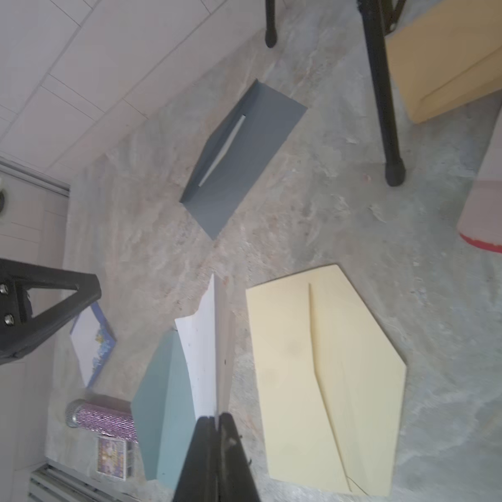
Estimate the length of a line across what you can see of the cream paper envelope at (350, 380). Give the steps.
Physical size ≈ 16.6 cm
Edges: (259, 392), (405, 374)
Size in pixels = √((405 − 259)² + (392 − 374)²) = 147 px
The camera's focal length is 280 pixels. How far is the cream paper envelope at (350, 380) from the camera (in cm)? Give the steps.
Depth = focal length × physical size / size in pixels = 280 × 16.6 / 147 = 31.6 cm
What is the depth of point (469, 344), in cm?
25.1
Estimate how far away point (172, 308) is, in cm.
49.6
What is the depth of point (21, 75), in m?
0.531
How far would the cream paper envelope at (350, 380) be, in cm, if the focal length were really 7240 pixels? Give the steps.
Depth = focal length × physical size / size in pixels = 7240 × 16.6 / 147 = 817.6 cm
